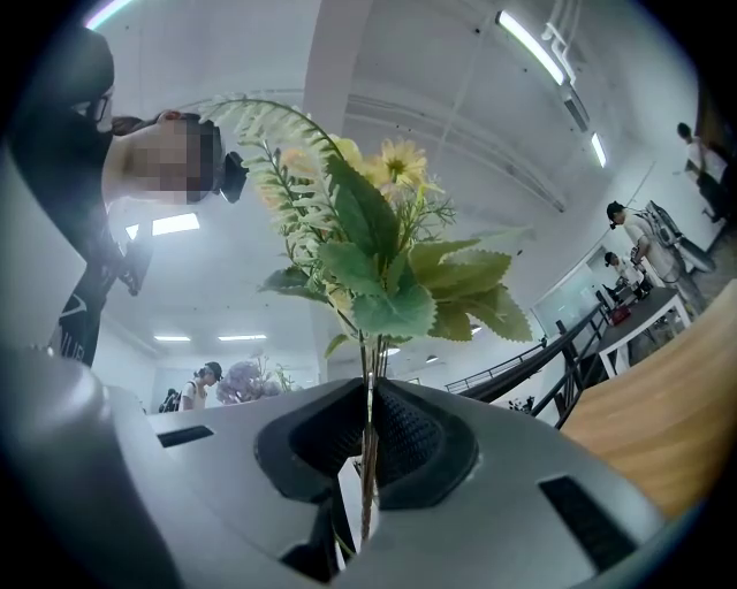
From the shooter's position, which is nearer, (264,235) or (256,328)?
(264,235)

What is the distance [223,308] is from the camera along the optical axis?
371.7 cm

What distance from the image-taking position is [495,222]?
9.873 ft

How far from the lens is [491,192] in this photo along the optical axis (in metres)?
2.436

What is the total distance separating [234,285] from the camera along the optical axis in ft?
10.653

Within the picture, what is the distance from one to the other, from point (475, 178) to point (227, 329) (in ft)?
21.643

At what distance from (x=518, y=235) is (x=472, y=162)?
7.407 feet

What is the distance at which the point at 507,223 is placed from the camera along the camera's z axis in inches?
120.18

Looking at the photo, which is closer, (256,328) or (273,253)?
(273,253)

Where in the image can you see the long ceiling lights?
(536, 47)

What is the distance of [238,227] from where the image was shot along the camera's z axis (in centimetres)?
234.9

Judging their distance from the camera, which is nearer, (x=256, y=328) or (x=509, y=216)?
(x=509, y=216)

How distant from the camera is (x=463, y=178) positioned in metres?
2.222

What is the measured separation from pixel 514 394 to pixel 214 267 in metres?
8.420

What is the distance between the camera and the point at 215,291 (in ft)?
10.649

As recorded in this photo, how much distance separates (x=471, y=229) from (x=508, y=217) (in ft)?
3.067

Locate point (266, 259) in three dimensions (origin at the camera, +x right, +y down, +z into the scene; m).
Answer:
(-1.915, -0.629, 2.942)

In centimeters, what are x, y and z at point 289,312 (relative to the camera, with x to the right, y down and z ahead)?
(-188.2, 45.7, 388.6)
